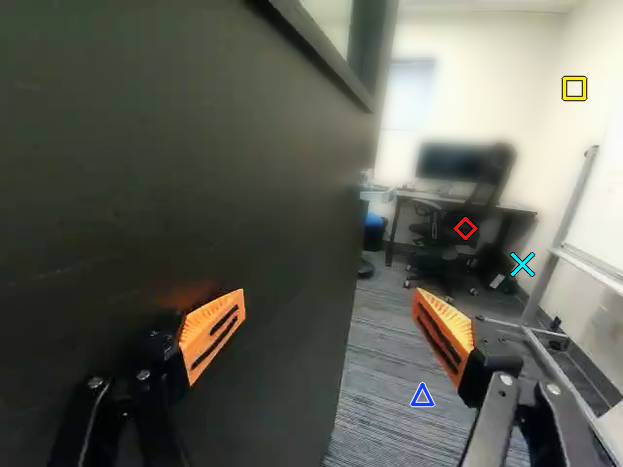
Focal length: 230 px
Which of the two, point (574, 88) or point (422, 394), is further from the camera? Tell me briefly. Of point (574, 88) and point (422, 394), the one sitting further away is point (574, 88).
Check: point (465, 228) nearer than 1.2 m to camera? Nope
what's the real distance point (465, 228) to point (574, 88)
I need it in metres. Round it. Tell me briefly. Measured point to point, point (465, 228) and point (574, 88) are 1.4 m apart.
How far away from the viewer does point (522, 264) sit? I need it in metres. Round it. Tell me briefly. The estimated depth of point (522, 264) from the camera is 2.1 m.
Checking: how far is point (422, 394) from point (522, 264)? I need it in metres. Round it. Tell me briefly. The Euclidean distance from point (422, 394) to point (522, 264) measures 1.8 m.
